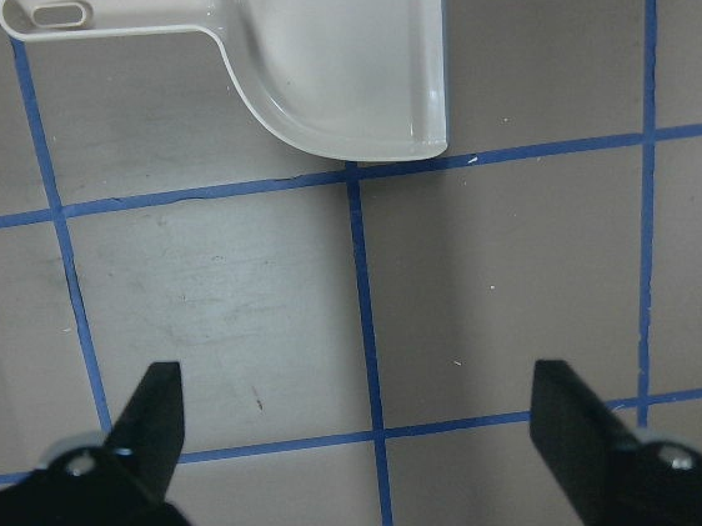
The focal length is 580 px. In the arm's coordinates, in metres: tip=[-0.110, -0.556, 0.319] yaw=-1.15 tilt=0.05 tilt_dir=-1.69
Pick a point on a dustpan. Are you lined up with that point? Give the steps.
Dustpan: pixel (321, 16)
Going straight down, the gripper lands at: (323, 182)
Error right in the picture ≈ 0.001 m
Error up in the picture ≈ 0.125 m
Picture right, in the arm's axes = (cos(yaw), sin(yaw)) = (cos(-1.15), sin(-1.15)) = (0.408, -0.913)
Picture up, in the arm's axes = (-sin(yaw), cos(yaw)) = (0.913, 0.408)
Move = error right · picture right + error up · picture up = 0.001 · (0.408, -0.913) + 0.125 · (0.913, 0.408) = (0.115, 0.050) m
Goal = tip + move = (-0.110, -0.556) + (0.115, 0.050) = (0.005, -0.506) m
Distance to move = √(0.115² + 0.050²) = 0.125 m
Lined up (within 0.02 m)? 0.125 ≥ 0.02, so no
